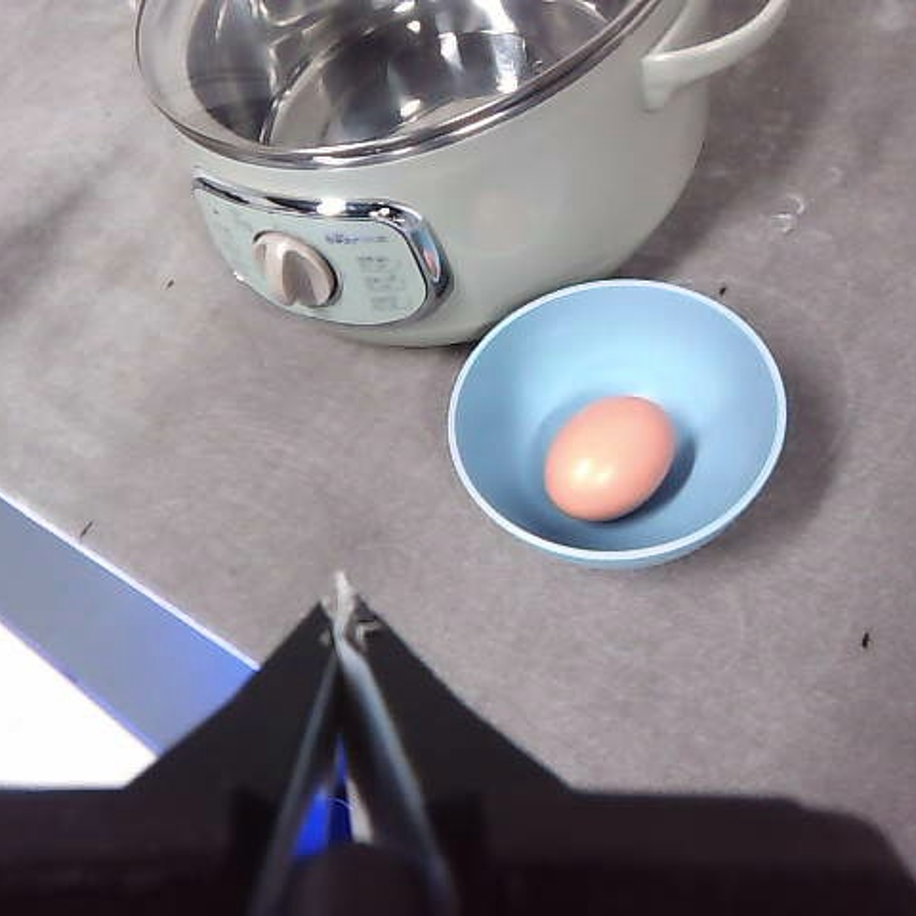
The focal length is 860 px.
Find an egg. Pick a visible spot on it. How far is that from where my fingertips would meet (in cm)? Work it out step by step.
Where the fingertips would meet: pixel (342, 621), depth ≈ 13.4 cm
Egg: pixel (611, 458), depth ≈ 33.2 cm
Ahead = object depth - fingertip depth = 33.2 - 13.4 = 19.8 cm
Right of the fingertips ≈ 10.3 cm
Down from the fingertips ≈ -2.4 cm
Distance = √(ahead² + right² + down²) = √(19.8² + 10.3² + (-2.4)²) = 22.4 cm
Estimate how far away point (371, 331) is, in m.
0.397
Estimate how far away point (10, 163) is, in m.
0.613
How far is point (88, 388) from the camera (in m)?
0.488
